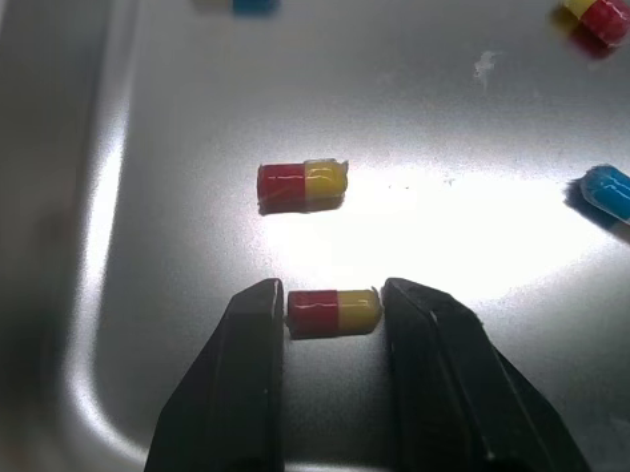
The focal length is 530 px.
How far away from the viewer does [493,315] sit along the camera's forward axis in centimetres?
10.7

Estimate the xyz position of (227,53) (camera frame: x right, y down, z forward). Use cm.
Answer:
(-2.1, -4.4, 12.6)

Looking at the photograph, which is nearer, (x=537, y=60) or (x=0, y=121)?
(x=0, y=121)

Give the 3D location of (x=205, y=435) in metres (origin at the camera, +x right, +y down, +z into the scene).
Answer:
(-0.013, 0.024, 0.062)

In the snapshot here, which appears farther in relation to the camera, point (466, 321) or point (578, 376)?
point (578, 376)

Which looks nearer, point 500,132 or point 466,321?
point 466,321

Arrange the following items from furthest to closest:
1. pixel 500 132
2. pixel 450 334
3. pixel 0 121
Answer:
1. pixel 500 132
2. pixel 0 121
3. pixel 450 334

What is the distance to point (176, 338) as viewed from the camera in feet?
0.345

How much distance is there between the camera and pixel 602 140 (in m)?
0.119

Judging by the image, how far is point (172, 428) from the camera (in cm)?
6.3

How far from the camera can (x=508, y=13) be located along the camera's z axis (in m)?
0.129

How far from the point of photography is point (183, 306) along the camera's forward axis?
0.352 ft

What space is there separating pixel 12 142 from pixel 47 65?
0.066 feet

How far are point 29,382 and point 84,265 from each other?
0.025m

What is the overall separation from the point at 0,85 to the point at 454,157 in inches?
3.73

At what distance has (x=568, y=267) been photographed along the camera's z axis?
0.110 metres

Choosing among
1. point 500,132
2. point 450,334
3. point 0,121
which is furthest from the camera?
point 500,132

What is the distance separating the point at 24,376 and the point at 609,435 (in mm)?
110

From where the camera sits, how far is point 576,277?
109mm

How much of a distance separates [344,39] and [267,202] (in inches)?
1.81

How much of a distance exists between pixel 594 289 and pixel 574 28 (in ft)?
0.208

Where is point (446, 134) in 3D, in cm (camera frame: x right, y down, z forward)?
(2.9, -2.3, 11.9)

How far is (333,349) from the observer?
0.104 metres
